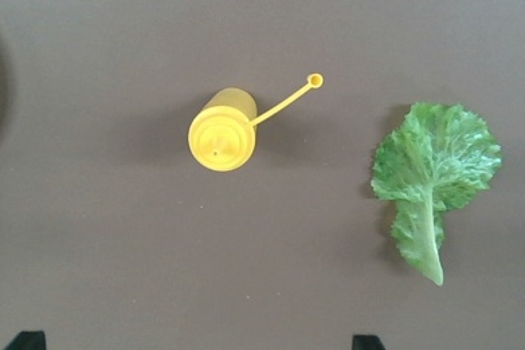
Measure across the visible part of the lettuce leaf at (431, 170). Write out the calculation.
Real size ≈ 14.1 cm
Edge pixels: (397, 241), (463, 107)
Size in pixels = √((463 - 397)² + (241 - 107)²) = 149 px
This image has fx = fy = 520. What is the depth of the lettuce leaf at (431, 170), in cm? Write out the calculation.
Depth = focal length × real size / size in pixels = 520 × 14.1 / 149 = 49.2 cm
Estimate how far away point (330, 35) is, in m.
0.48
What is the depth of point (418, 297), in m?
0.54
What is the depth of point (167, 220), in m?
0.53
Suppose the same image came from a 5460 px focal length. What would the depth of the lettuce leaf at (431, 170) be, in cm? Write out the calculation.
Depth = focal length × real size / size in pixels = 5460 × 14.1 / 149 = 516.7 cm
